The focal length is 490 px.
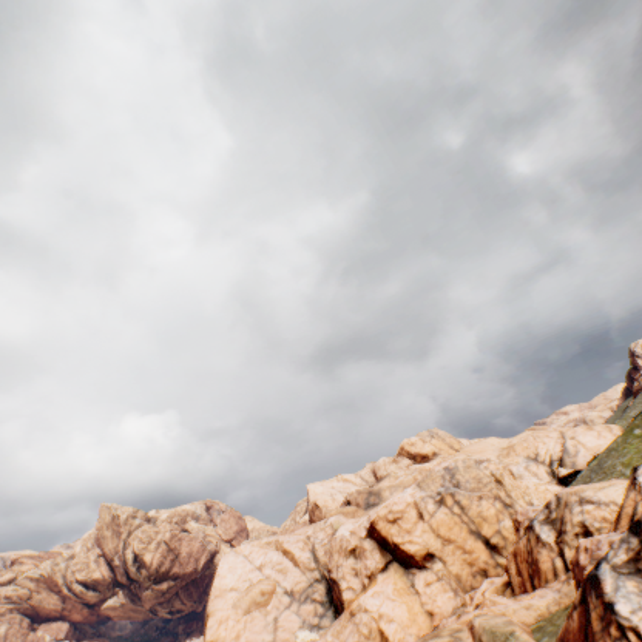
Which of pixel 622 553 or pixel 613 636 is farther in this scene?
pixel 622 553

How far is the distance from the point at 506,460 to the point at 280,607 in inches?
1568

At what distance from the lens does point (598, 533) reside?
126 ft

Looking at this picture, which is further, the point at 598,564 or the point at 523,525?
the point at 523,525

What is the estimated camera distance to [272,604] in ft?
221

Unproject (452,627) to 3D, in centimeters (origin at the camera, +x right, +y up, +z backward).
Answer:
(956, -2244, -3468)

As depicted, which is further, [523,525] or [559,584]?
[523,525]

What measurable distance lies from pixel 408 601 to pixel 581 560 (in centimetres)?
3974

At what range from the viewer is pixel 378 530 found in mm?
63373

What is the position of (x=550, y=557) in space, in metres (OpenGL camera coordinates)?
(19.40, -20.35, -40.76)

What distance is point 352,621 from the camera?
181 ft

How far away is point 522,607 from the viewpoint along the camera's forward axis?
3429 cm

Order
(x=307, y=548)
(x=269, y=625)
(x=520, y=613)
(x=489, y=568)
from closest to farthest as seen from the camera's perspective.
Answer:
(x=520, y=613) < (x=489, y=568) < (x=269, y=625) < (x=307, y=548)

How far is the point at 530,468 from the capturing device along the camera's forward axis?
74.3 m

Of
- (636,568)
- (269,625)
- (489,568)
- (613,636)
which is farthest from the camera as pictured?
(269,625)

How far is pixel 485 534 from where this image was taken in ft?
199

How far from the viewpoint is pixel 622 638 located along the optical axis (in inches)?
581

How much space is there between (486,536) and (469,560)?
3.74 meters

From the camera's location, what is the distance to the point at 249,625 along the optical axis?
64.9m

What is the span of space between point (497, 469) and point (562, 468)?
1419cm

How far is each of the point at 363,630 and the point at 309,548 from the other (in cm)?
1940

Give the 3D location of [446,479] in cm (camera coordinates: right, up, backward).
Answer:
(1716, -2206, -6628)

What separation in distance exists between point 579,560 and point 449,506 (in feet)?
137
